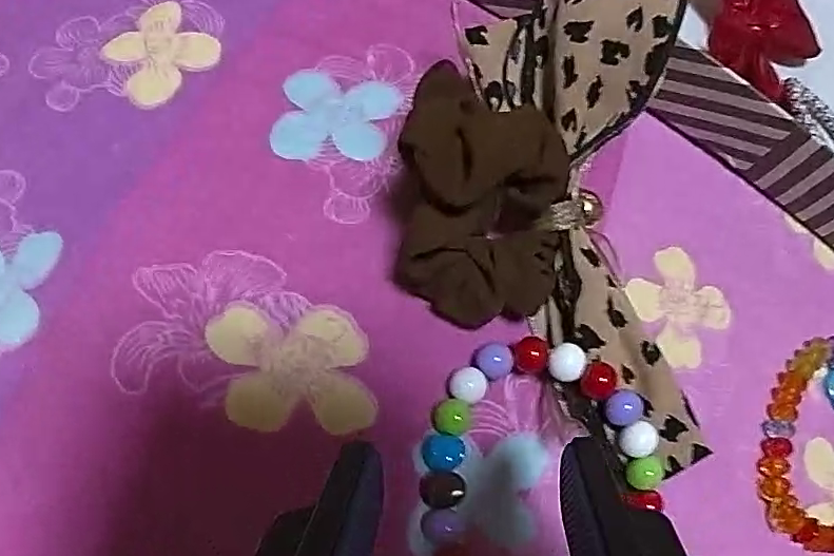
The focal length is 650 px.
If the brown scrunchie is handed over to where the red bow sits, which way does it travel in the image, left or right?

right

Switching this landscape shot to portrait by rotating it 90 degrees to the right, is the red bow below or above the brown scrunchie?

below

For a loop over y counting up from 0 in top-left-origin pixel coordinates, which is reached first, the brown scrunchie or the red bow?

the red bow

